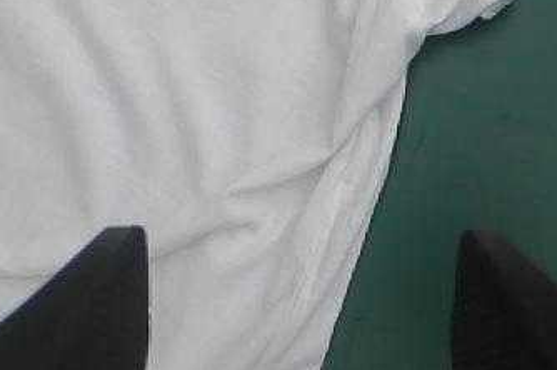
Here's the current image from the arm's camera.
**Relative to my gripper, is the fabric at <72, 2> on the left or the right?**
For the fabric at <72, 2>, it's left.

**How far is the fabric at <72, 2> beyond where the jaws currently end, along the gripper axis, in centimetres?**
Around 28.2 centimetres forward.

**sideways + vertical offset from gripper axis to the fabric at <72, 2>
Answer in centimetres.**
Go 10.8 centimetres left and 3.7 centimetres down.

